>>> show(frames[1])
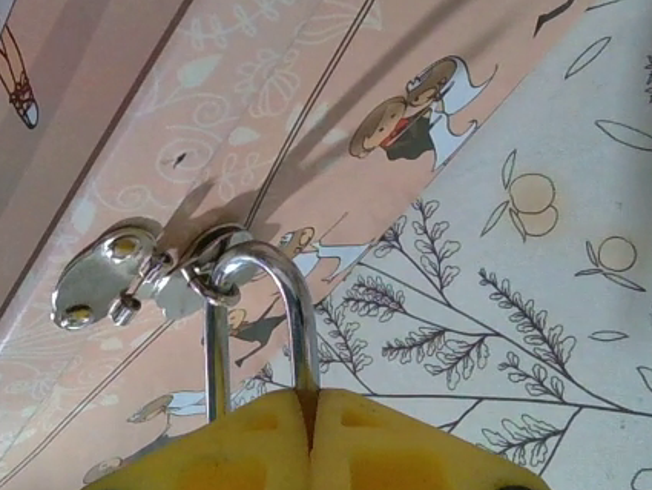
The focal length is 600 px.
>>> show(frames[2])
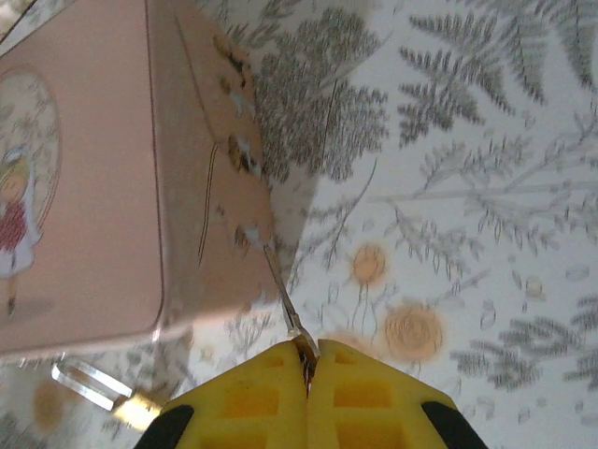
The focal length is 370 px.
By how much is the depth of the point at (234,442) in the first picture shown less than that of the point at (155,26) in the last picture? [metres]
0.08 m
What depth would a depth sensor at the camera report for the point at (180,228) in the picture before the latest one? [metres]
0.09 m
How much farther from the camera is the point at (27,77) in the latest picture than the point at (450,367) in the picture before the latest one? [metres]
0.06 m
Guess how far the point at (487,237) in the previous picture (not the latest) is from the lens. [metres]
0.13 m
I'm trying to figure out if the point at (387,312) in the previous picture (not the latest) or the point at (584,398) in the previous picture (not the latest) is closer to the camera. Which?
the point at (584,398) in the previous picture (not the latest)
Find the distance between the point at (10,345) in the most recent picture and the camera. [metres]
0.18 m
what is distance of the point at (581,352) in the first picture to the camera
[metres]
0.12 m
